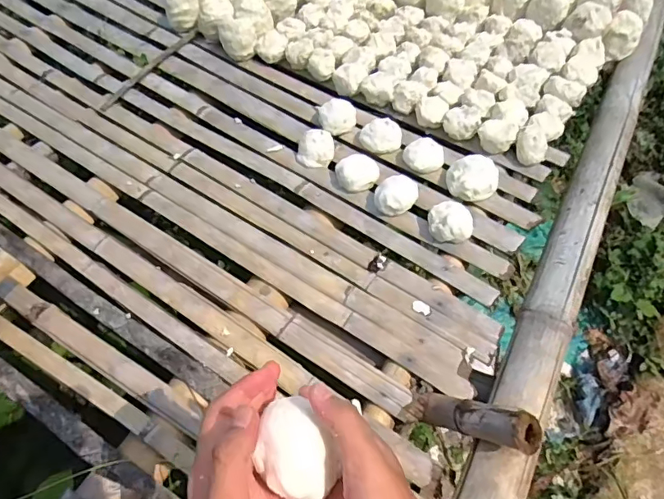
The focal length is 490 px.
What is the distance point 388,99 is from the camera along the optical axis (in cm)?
104.5

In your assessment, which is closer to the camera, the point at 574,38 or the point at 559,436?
the point at 574,38

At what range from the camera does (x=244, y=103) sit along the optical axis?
110.0 centimetres

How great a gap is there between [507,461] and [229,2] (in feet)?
3.692

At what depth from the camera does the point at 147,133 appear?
1.060 meters

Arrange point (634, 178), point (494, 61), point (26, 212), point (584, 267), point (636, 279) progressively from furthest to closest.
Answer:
point (634, 178) > point (636, 279) > point (494, 61) > point (26, 212) > point (584, 267)

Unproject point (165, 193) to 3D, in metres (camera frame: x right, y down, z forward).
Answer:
(-0.326, -0.110, 0.964)

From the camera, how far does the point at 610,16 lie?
1095 millimetres

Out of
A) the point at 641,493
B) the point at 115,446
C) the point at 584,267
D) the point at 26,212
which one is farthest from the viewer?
the point at 641,493

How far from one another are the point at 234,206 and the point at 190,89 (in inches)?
14.62

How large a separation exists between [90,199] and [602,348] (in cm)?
142.3

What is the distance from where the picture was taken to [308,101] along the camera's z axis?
1.098m

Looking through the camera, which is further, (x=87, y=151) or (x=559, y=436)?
(x=559, y=436)

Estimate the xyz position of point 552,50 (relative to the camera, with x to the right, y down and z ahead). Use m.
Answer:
(0.487, -0.439, 1.088)

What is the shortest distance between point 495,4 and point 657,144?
108.8 centimetres

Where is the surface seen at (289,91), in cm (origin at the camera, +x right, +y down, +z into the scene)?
(-9.5, -35.6, 111.4)

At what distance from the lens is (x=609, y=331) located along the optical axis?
4.854 feet

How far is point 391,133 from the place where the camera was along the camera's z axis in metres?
0.975

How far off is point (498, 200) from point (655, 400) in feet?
2.770

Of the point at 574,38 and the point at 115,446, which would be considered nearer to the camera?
the point at 115,446

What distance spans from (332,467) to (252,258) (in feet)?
1.864

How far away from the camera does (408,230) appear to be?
0.900 meters

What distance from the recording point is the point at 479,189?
0.904 metres
